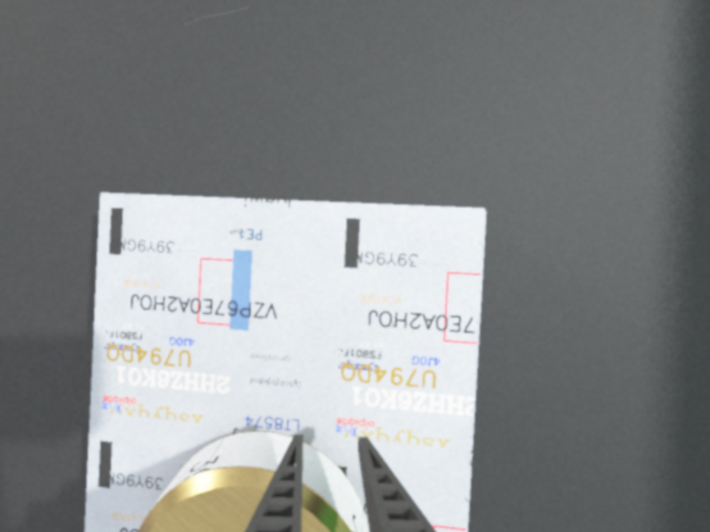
the book along-axis offset from the gripper tips (m) = 0.03
the point at (569, 303) observed depth (m) = 0.18
TCP to the point at (60, 53) along tool axis (m) = 0.10
the book side-to-side offset from the fingertips (m; positive means right) = -0.02
gripper line to the book, vertical (wrist cam) (m; count up as positive) = 0.02
